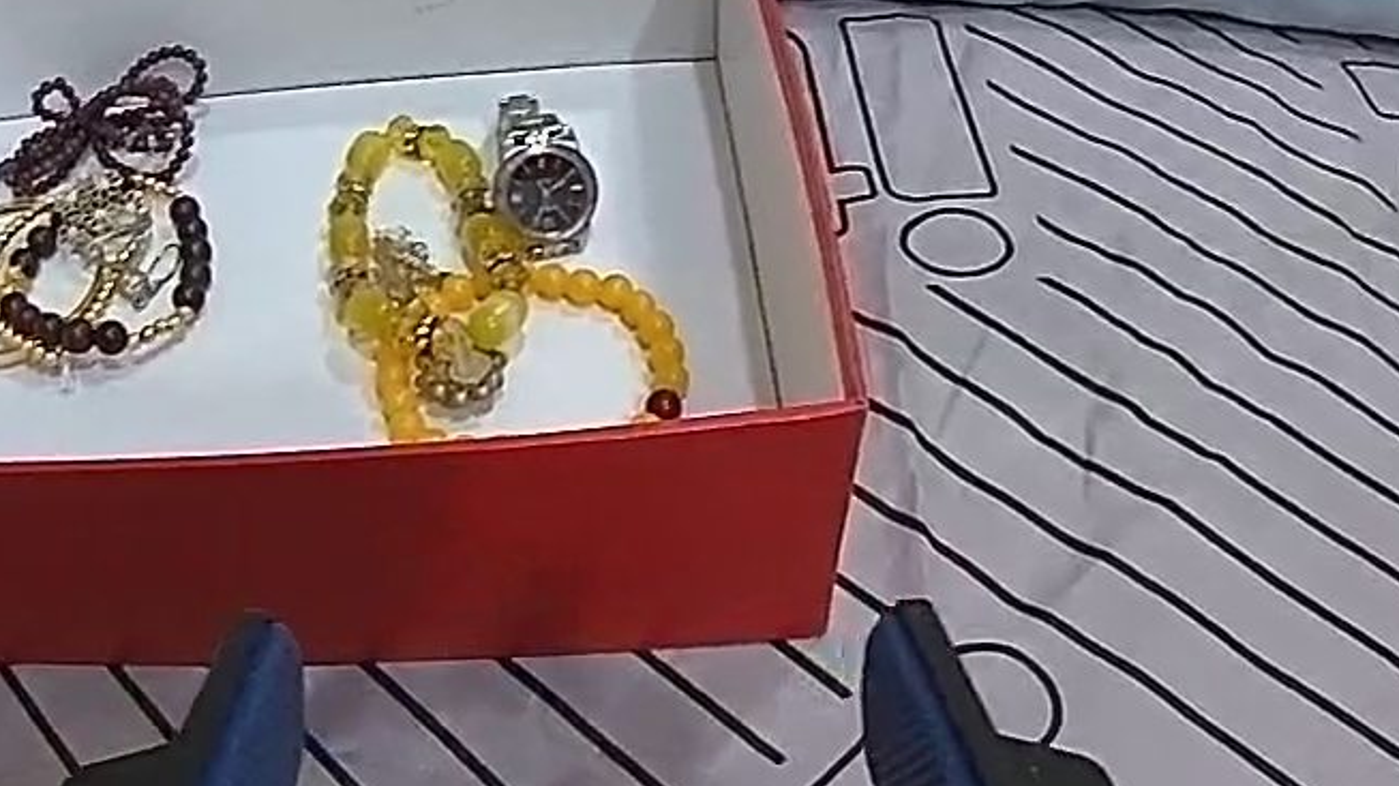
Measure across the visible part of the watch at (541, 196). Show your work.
Real size ≈ 3.3 cm
Opposite edges: (536, 254), (550, 112)
Apparent size = sqrt((550 - 536)^2 + (254 - 112)^2) = 143 px
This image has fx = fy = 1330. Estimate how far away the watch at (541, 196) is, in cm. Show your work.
Depth = focal length * real size / apparent size = 1330 * 3.3 / 143 = 30.7 cm
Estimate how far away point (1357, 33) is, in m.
0.351
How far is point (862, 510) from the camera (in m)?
0.256
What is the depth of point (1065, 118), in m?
0.332
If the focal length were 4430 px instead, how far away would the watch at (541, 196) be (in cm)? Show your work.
Depth = focal length * real size / apparent size = 4430 * 3.3 / 143 = 102.2 cm
